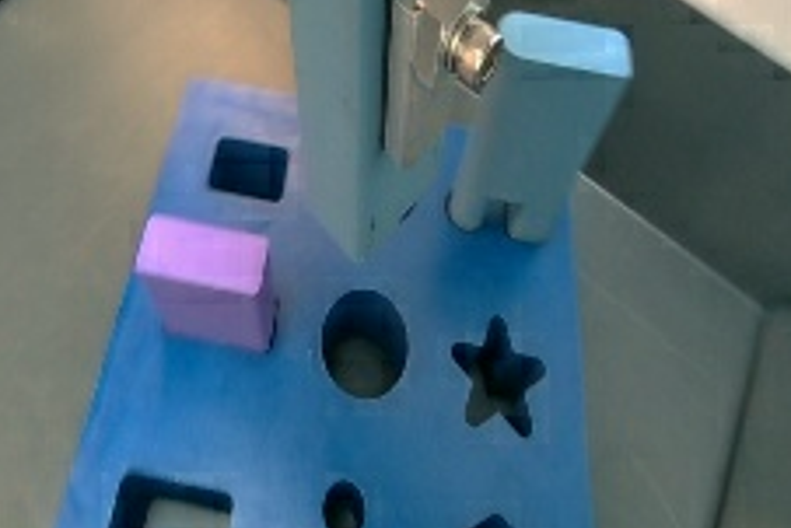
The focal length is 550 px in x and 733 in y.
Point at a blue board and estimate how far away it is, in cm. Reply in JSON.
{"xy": [239, 445], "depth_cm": 24.3}
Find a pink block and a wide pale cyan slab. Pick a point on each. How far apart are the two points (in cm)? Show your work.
Pink block: pixel (208, 281), depth ≈ 22.1 cm
Wide pale cyan slab: pixel (547, 113), depth ≈ 23.0 cm
Gap across the image ≈ 15.0 cm
Depth gap = 23.0 - 22.1 = 0.9 cm
Total distance = √(gap across the image² + depth gap²) = √(15.0² + 0.9²) = 15.0 cm
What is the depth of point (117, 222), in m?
0.344
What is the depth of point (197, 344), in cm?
26.2
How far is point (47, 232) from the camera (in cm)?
33.9
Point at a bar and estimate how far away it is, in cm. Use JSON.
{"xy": [344, 26], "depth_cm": 12.4}
